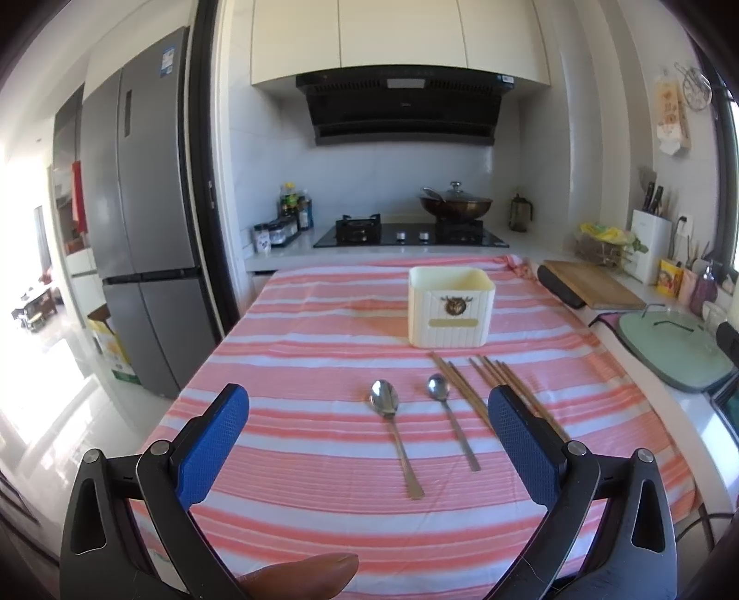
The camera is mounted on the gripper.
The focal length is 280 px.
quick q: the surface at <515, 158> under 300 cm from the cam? yes
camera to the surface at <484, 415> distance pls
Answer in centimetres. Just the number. 37.9
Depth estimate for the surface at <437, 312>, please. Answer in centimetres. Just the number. 51.0
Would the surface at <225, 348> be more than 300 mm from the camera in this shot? yes
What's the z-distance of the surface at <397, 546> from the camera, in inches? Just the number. 8.5
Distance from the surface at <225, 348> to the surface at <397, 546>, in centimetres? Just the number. 51.8
